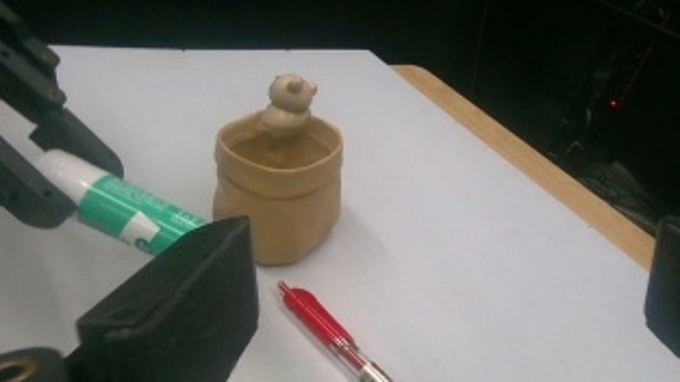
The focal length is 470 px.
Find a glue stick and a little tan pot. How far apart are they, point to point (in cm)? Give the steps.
Glue stick: at (122, 211), depth: about 20.8 cm
Little tan pot: at (279, 181), depth: about 26.1 cm
Difference across the image: about 5.8 cm
Depth difference = 26.1 - 20.8 = 5.3 cm
Distance = sqrt(difference across the image^2 + depth difference^2) = sqrt(5.8^2 + 5.3^2) = 7.9 cm
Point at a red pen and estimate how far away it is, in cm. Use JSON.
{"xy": [300, 300], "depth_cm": 27.7}
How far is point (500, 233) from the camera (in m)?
0.401
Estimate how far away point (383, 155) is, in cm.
45.4
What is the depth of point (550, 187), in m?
0.527
